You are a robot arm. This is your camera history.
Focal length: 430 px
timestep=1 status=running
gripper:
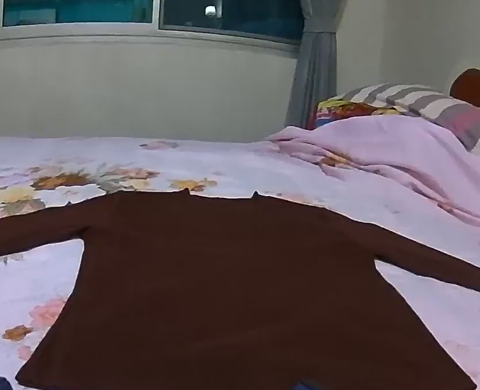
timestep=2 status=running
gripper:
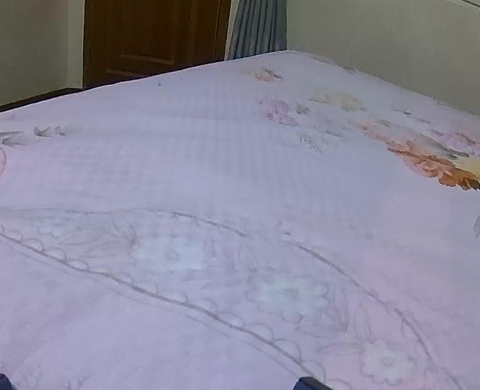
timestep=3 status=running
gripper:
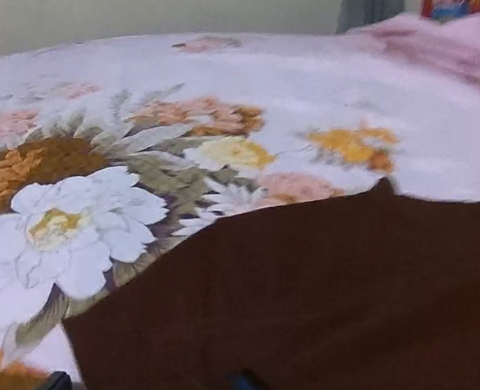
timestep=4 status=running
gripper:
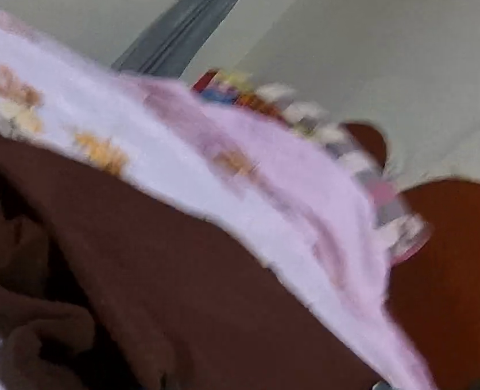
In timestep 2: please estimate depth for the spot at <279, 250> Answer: Around 202 mm.
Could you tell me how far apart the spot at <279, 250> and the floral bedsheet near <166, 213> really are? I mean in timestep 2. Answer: Around 59 mm.
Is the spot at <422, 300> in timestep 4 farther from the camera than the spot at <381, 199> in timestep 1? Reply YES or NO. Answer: YES.
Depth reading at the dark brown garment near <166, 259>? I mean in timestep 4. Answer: Around 318 mm.
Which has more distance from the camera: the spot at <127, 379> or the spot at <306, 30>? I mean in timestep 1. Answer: The spot at <306, 30>.
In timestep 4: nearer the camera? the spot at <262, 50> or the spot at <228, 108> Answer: The spot at <228, 108>.
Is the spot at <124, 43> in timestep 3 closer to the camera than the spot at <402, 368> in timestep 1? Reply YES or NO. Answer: NO.
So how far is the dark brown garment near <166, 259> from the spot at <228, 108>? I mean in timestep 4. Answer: Around 759 mm.
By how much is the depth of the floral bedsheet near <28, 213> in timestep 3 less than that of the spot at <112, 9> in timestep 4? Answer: 1392 mm.
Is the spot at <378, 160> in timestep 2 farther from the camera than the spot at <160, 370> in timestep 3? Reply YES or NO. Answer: YES.
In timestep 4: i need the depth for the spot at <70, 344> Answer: Around 153 mm.
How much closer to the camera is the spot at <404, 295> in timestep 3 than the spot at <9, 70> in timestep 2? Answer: 1675 mm.
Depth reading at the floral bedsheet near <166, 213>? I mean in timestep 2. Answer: Around 213 mm.
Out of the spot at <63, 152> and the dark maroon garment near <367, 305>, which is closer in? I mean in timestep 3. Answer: The dark maroon garment near <367, 305>.
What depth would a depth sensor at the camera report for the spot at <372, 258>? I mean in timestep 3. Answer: Around 217 mm.
